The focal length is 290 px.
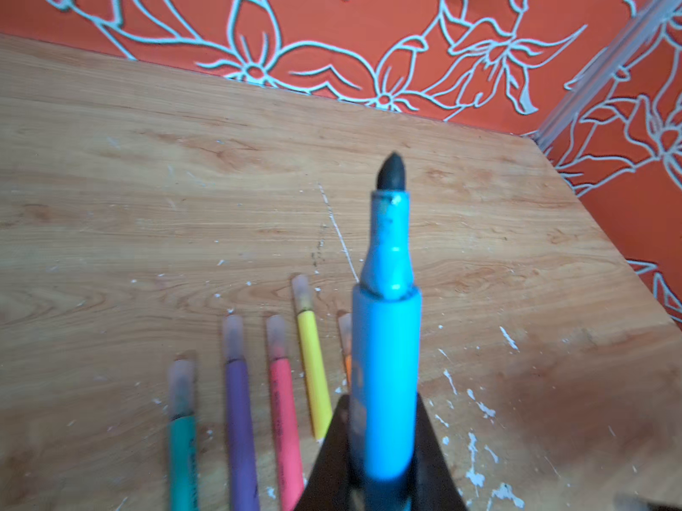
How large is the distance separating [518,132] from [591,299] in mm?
454

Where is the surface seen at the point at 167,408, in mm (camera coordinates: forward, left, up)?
(220, 119, -100)

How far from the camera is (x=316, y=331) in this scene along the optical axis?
0.858 ft

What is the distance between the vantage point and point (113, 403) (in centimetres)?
21.5

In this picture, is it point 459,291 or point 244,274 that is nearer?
point 244,274

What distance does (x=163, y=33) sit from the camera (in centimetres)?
41.1

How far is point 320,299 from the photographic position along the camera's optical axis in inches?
11.46

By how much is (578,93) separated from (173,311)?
862 mm

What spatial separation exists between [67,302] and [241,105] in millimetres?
297

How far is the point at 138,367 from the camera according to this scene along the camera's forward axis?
0.749 feet

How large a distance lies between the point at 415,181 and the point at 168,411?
381mm

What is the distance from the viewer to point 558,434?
0.900ft

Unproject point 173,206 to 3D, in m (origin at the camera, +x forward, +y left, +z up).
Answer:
(0.305, 0.164, 0.047)

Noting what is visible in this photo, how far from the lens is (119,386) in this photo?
22.1 cm

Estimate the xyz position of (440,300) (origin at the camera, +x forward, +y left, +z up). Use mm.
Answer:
(327, -118, -49)

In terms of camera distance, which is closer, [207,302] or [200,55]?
[207,302]

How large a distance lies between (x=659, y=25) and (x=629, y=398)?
0.653m

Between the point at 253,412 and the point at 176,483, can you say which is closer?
the point at 176,483

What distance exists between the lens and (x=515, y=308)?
0.348 meters

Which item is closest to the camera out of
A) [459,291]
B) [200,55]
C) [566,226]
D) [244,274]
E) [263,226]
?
[244,274]

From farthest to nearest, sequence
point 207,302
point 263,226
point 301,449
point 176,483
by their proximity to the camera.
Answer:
point 263,226
point 207,302
point 301,449
point 176,483

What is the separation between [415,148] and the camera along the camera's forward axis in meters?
0.481

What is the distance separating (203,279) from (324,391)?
141 mm
